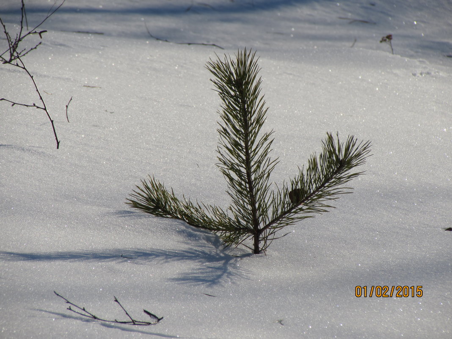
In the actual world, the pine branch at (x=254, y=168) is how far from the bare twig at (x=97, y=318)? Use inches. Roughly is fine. It comes to 12 inches.
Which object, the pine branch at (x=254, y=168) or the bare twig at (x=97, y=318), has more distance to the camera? The pine branch is deeper.
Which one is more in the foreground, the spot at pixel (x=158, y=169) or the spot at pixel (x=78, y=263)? That's the spot at pixel (x=78, y=263).
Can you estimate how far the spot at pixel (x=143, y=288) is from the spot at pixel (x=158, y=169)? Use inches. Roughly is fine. 15 inches
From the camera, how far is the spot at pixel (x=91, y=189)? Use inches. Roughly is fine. Approximately 38 inches.
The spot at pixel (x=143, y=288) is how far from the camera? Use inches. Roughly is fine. Its depth is about 29 inches.
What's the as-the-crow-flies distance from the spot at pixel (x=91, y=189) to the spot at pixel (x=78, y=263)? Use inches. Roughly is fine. Somewhere around 9 inches.
